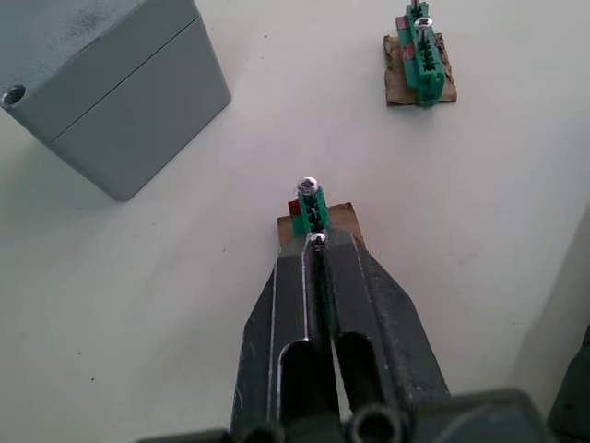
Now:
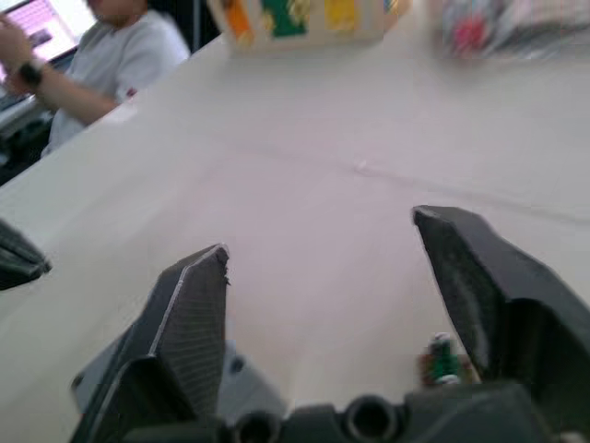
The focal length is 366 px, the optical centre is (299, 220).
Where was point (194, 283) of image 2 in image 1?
on the gripper
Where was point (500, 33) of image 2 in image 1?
out of view
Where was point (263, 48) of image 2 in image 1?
out of view
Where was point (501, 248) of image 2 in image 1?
on the gripper
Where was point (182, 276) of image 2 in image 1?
on the gripper
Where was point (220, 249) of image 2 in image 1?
on the gripper
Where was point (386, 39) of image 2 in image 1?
out of view
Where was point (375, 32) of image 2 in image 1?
out of view
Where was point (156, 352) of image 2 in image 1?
on the gripper
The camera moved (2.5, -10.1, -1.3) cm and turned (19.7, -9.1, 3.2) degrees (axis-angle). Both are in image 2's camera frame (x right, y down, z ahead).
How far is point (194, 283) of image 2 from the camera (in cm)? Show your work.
Same point in image 1: it moves with the camera, so can't triangulate
Depth by eye ≈ 8.0 cm
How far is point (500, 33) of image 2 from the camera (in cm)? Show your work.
Same point in image 1: out of view, so can't triangulate
Depth by eye ≈ 33.6 cm
